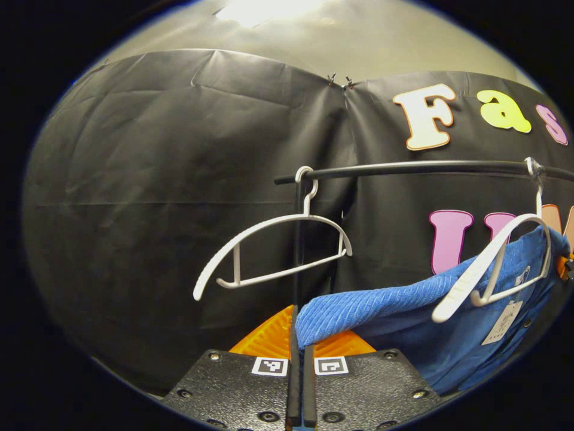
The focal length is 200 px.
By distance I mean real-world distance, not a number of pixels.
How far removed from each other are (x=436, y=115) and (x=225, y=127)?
73.7 centimetres

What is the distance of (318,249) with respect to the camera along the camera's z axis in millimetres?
664

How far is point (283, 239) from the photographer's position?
508mm

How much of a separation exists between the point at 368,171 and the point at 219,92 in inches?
19.50

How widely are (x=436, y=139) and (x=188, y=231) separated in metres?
0.83

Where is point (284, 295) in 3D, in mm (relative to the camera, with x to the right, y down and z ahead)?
(-12, 269, 523)

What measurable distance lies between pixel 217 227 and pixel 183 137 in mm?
249

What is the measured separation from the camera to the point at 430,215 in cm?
51.5

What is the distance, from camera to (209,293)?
39.0 centimetres

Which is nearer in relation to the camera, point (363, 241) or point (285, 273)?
point (285, 273)

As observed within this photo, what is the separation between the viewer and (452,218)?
453 millimetres

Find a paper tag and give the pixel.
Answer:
[501, 323]

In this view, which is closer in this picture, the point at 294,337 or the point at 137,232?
the point at 294,337

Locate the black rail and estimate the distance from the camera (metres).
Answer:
[428,169], 0.187 metres

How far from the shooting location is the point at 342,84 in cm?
84.8

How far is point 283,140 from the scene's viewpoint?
22.02 inches

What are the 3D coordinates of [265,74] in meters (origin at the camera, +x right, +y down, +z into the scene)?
(-0.101, -0.623, 0.551)

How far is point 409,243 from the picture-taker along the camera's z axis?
56.2 centimetres

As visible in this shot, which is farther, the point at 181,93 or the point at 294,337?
the point at 181,93

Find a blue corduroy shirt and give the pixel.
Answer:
(428, 323)
